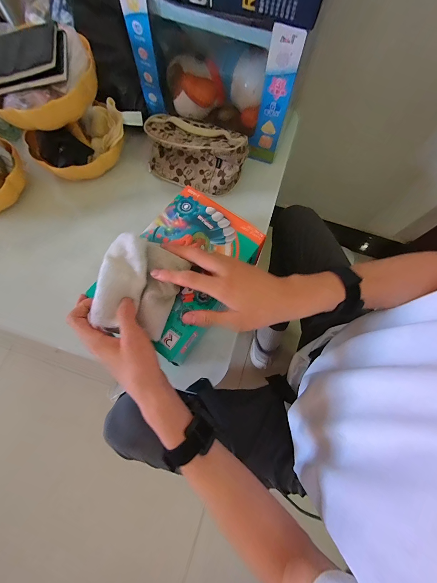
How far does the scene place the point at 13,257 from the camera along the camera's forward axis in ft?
1.616

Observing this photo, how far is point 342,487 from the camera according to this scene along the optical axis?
25.7 centimetres

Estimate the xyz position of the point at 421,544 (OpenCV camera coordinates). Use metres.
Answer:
(0.135, 0.168, 0.167)

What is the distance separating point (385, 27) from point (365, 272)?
0.581m

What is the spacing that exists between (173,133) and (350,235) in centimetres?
84.1

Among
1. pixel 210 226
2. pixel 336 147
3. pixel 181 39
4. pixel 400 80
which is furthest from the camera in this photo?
pixel 336 147

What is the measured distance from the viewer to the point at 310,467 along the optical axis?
330 millimetres

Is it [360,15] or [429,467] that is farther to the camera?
[360,15]

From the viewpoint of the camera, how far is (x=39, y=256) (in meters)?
0.496

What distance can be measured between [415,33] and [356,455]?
771 millimetres

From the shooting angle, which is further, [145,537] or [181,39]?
[145,537]

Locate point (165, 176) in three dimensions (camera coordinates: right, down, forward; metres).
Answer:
(-0.113, -0.242, 0.534)

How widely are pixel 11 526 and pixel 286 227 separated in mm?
1087

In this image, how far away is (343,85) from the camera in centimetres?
67.6

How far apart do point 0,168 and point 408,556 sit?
29.20 inches

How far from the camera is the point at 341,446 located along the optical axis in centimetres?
28.5

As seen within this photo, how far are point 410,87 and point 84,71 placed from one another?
71.7cm

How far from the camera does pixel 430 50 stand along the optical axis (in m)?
0.520

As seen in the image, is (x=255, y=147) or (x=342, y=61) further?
(x=342, y=61)

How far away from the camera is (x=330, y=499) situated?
267mm

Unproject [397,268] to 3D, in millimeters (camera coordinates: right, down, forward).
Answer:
(227, -30, 321)

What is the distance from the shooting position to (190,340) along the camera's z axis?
349mm

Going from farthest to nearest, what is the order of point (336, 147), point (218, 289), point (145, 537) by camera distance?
point (145, 537)
point (336, 147)
point (218, 289)
